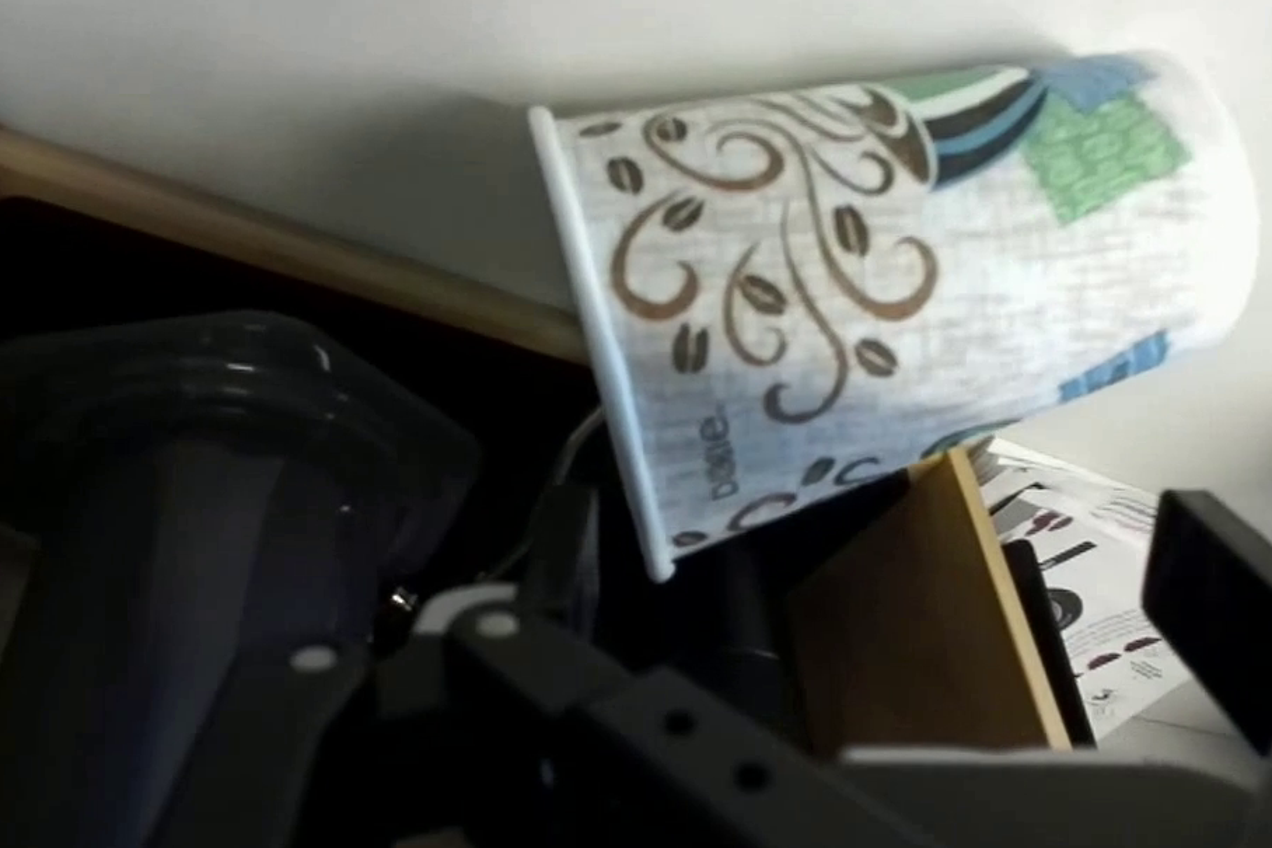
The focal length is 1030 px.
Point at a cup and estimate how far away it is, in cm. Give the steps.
Location: (891, 282)
Edge pixels: (588, 345), (1250, 172)
Size in pixels = √((1250 − 588)² + (345 − 172)²) = 684 px
Actual size ≈ 11.5 cm
Depth = focal length × actual size ÷ size in pixels = 1030 × 11.5 ÷ 684 = 17.3 cm
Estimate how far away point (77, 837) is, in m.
0.154
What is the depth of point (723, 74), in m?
0.201
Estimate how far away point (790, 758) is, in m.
0.086
